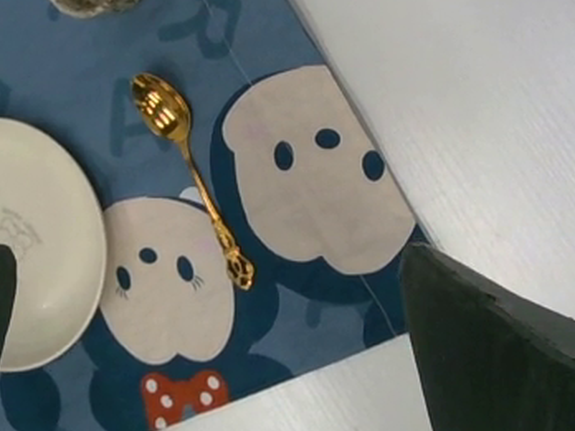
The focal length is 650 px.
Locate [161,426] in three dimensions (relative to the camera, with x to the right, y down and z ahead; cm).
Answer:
(-9.9, 16.4, 51.0)

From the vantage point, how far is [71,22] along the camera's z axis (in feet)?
1.501

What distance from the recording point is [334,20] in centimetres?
39.6

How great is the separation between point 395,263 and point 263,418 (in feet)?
0.510

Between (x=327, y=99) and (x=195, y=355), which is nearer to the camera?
(x=327, y=99)

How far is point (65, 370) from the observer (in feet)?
1.750

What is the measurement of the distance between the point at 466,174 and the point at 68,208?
0.970 ft

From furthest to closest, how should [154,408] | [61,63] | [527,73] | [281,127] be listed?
[154,408] → [61,63] → [281,127] → [527,73]

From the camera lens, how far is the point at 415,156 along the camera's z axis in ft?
1.309

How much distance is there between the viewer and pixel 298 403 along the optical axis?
46.4 centimetres

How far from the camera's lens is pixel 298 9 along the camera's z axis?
0.402 meters

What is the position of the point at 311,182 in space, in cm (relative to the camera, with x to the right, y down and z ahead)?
(1.5, -2.2, 42.3)

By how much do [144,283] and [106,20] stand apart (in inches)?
7.74

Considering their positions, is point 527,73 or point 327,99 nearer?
point 527,73

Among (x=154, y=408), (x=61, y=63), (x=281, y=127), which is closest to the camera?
(x=281, y=127)

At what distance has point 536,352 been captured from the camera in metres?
0.093

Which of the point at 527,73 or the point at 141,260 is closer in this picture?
the point at 527,73

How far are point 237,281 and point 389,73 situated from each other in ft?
0.577

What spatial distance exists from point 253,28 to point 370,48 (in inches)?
3.05

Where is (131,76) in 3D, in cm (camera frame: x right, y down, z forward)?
(-11.2, -9.9, 45.0)

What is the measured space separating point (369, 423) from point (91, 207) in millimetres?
252

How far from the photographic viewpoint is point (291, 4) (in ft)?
1.321

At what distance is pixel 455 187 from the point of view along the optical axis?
39.5 cm
